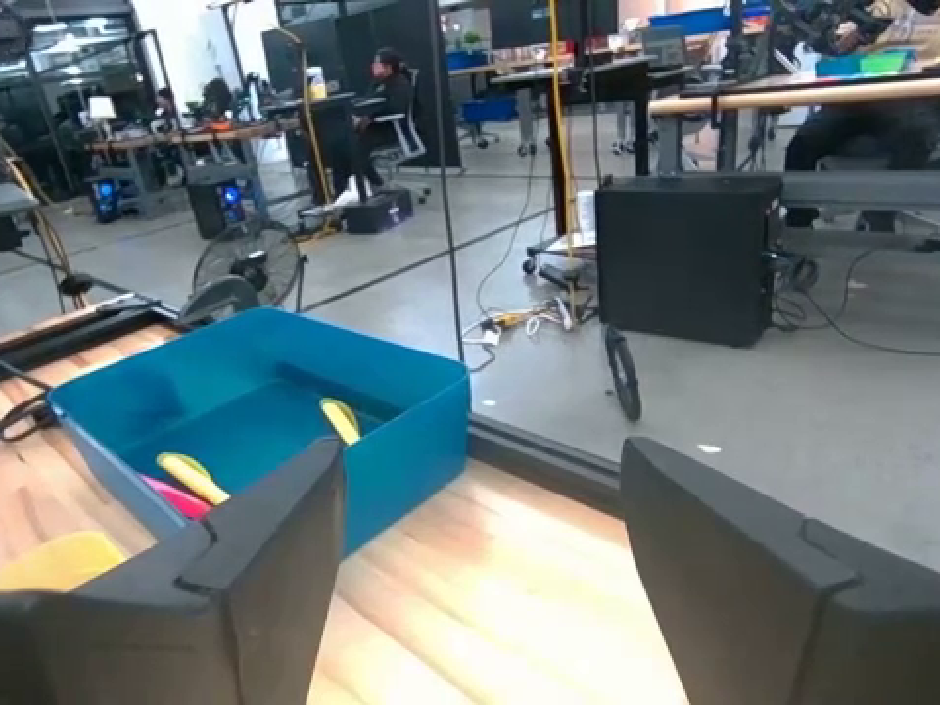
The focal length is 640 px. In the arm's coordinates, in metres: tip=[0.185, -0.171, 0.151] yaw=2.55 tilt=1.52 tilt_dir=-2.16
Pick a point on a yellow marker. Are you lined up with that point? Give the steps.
Yellow marker: at (179, 463)
Going straight down, the gripper lands: below the picture
Offset right in the picture ≈ -0.198 m
Offset up in the picture ≈ 0.274 m
Picture right, in the arm's axes = (cos(yaw), sin(yaw)) = (cos(2.55), sin(2.55)) = (-0.830, 0.558)
Picture up, in the arm's axes = (-sin(yaw), cos(yaw)) = (-0.558, -0.830)
Move = offset right * picture right + offset up * picture up = -0.198 * (-0.830, 0.558) + 0.274 * (-0.558, -0.830) = (0.011, -0.338) m
Target = tip + move = (0.185, -0.171) + (0.011, -0.338) = (0.196, -0.509) m
Length of the move = sqrt(0.011^2 + (-0.338)^2) = 0.338 m
Lined up (within 0.02 m)? 0.338 >= 0.02, so no
